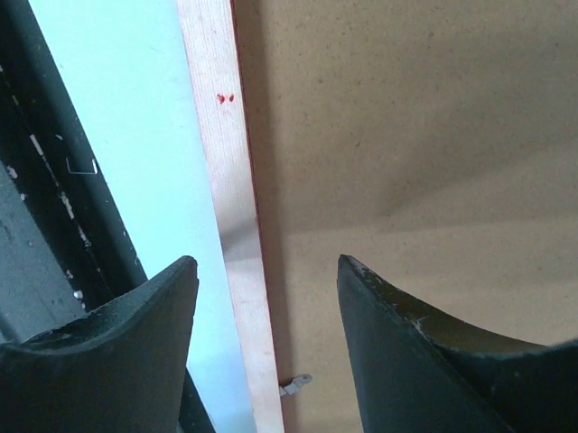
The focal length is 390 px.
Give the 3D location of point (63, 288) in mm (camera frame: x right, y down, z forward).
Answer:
(-109, 35, 181)

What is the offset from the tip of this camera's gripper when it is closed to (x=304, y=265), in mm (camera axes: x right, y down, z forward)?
(16, 4, 25)

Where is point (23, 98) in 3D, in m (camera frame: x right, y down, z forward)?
(-0.100, -0.044, 0.139)

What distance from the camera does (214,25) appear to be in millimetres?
111

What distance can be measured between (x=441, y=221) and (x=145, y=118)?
127 mm

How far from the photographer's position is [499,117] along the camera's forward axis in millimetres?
144

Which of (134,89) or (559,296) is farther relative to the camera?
(559,296)

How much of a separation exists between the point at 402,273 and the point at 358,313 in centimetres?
7.6

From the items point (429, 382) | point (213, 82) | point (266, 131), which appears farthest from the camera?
point (266, 131)

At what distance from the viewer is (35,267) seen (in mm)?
174

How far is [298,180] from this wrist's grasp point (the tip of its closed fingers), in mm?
34

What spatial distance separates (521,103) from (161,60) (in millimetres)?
129

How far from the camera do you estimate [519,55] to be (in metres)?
0.13

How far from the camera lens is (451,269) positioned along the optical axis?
181mm

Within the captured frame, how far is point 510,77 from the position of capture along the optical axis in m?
0.14

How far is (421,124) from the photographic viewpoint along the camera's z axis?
5.65 inches

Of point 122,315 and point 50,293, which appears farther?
point 50,293

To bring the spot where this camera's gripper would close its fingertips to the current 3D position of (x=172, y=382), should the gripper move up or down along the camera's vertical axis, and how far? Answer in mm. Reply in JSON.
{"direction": "down", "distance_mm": 29}

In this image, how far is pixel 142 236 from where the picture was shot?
172 millimetres

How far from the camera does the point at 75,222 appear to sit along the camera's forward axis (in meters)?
0.17

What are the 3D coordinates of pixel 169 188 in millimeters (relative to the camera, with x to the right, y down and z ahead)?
(-50, -12, 160)

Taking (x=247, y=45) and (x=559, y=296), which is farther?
(x=559, y=296)

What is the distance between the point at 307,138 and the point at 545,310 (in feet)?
0.51

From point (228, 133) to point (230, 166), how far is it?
12 mm

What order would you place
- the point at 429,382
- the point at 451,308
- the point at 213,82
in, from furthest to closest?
the point at 451,308, the point at 213,82, the point at 429,382

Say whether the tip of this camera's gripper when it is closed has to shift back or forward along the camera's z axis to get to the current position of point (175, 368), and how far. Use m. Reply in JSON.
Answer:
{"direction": "back", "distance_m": 0.040}
